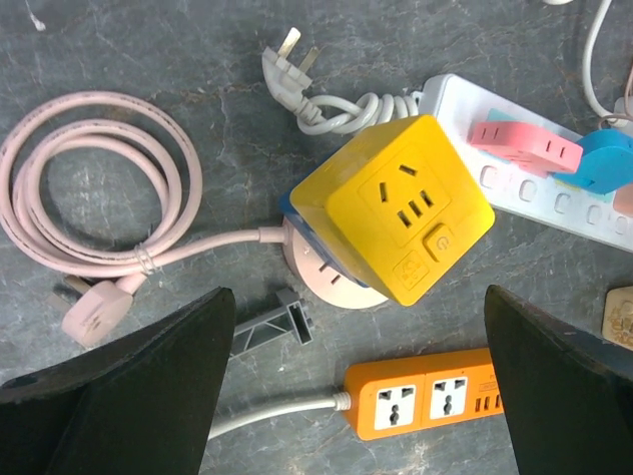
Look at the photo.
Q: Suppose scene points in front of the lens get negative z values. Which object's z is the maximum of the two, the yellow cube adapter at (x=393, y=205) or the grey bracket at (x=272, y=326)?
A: the yellow cube adapter
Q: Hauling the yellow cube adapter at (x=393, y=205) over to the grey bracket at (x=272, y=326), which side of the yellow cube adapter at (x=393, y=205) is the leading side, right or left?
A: left
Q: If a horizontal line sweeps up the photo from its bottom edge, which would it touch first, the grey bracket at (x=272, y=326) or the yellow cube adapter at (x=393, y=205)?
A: the grey bracket
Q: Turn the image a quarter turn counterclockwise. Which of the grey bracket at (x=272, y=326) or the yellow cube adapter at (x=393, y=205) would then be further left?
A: the yellow cube adapter
